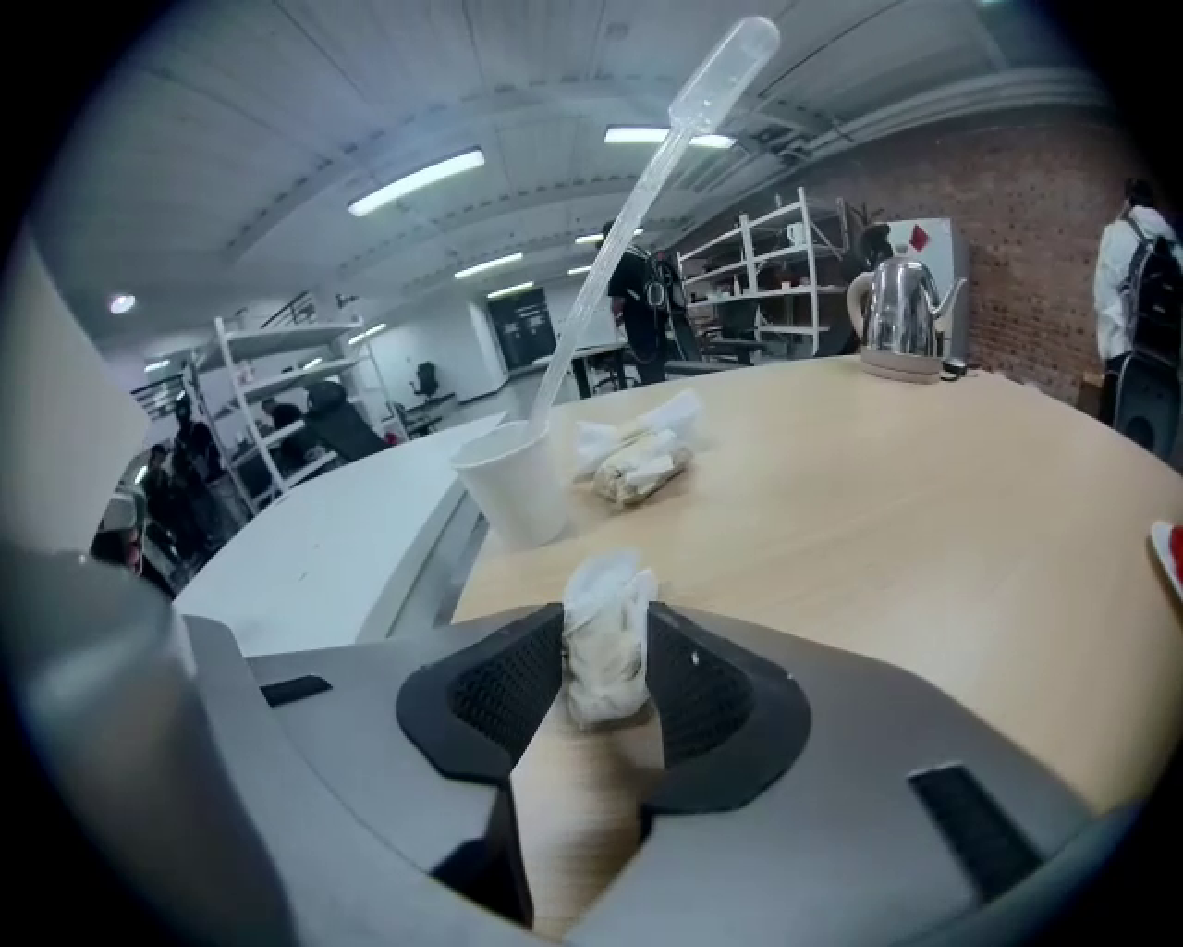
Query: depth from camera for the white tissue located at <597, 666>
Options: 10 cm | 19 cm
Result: 10 cm
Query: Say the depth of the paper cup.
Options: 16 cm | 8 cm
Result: 16 cm
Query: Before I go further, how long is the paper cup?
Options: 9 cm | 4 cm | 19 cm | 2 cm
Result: 9 cm
